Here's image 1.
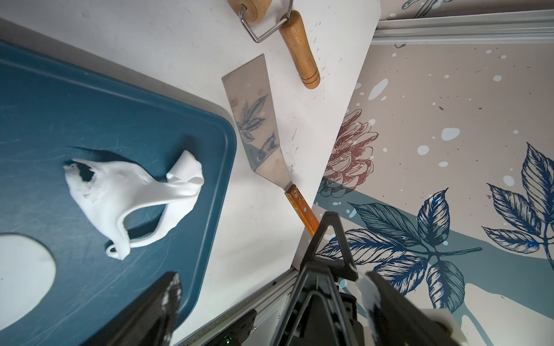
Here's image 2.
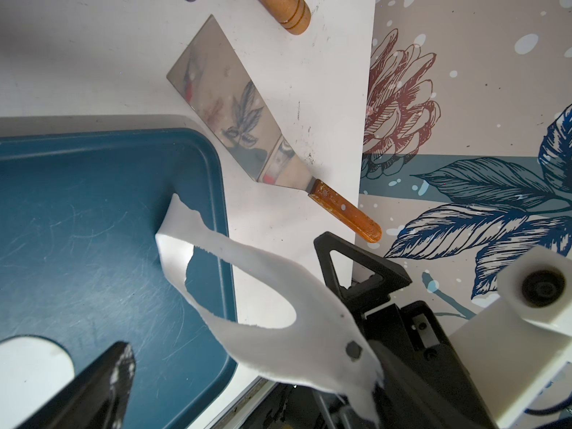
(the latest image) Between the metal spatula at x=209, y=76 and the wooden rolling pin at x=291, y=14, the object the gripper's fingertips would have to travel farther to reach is the wooden rolling pin.
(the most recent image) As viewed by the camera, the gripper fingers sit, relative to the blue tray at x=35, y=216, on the right.
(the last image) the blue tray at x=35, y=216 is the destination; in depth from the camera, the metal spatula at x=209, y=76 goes closer
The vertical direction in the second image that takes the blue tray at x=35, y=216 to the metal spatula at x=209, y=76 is up.
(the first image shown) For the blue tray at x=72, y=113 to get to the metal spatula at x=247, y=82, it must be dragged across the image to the right.
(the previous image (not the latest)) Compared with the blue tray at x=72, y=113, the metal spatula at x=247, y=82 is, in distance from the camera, farther.
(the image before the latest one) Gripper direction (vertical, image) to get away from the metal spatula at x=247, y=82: down.
